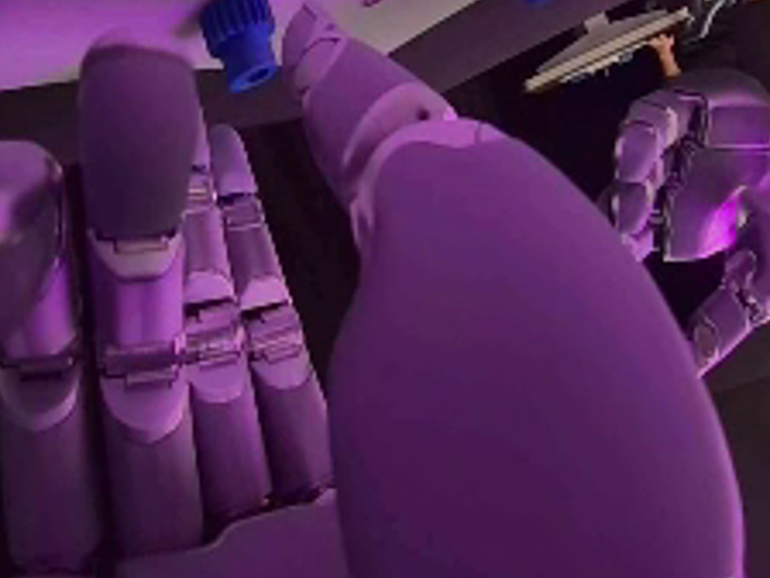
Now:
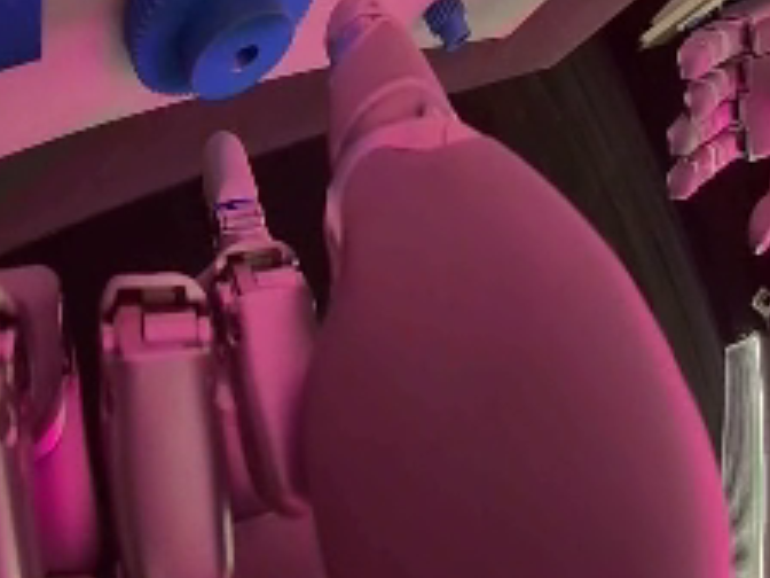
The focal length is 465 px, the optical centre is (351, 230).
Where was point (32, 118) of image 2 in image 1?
out of view
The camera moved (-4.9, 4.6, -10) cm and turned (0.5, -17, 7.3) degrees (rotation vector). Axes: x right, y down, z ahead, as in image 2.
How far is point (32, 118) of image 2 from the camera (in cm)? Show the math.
Match in image 1: out of view, so can't triangulate
Depth by eye ≈ 12.8 cm
